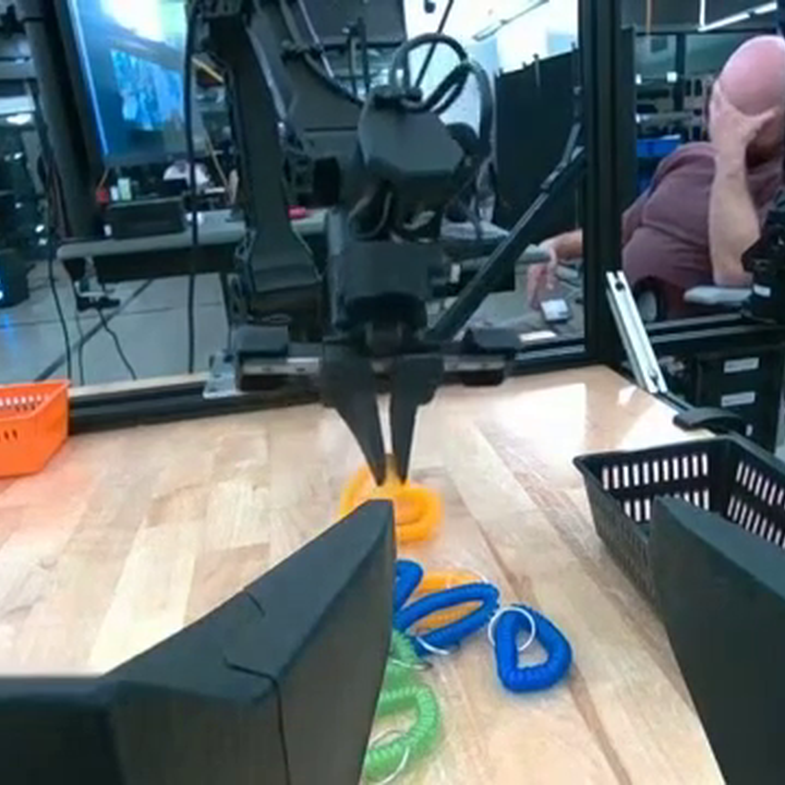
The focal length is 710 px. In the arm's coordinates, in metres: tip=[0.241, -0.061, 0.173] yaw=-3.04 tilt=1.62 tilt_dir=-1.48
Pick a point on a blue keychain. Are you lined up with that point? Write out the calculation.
Blue keychain: pixel (524, 677)
Spot straight below the gripper: below the image
Error right in the image ≈ 0.011 m
Error up in the image ≈ 0.179 m
Image right, in the arm's axes = (cos(yaw), sin(yaw)) = (cos(-3.04), sin(-3.04)) = (-0.995, -0.101)
Image up, in the arm's axes = (-sin(yaw), cos(yaw)) = (0.101, -0.995)
Move = error right * image right + error up * image up = 0.011 * (-0.995, -0.101) + 0.179 * (0.101, -0.995) = (0.007, -0.179) m
New position = tip + move = (0.241, -0.061) + (0.007, -0.179) = (0.248, -0.240) m
Length of the move = sqrt(0.007^2 + (-0.179)^2) = 0.179 m
Lined up (within 0.02 m)? 0.179 >= 0.02, so no
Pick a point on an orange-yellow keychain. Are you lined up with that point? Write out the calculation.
Orange-yellow keychain: pixel (413, 500)
Spot straight below the gripper: below the image
Error right in the image ≈ -0.048 m
Error up in the image ≈ 0.343 m
Image right, in the arm's axes = (cos(yaw), sin(yaw)) = (cos(-3.04), sin(-3.04)) = (-0.995, -0.101)
Image up, in the arm's axes = (-sin(yaw), cos(yaw)) = (0.101, -0.995)
Move = error right * image right + error up * image up = -0.048 * (-0.995, -0.101) + 0.343 * (0.101, -0.995) = (0.082, -0.336) m
New position = tip + move = (0.241, -0.061) + (0.082, -0.336) = (0.323, -0.397) m
Length of the move = sqrt(0.082^2 + (-0.336)^2) = 0.346 m
Lined up (within 0.02 m)? 0.346 >= 0.02, so no
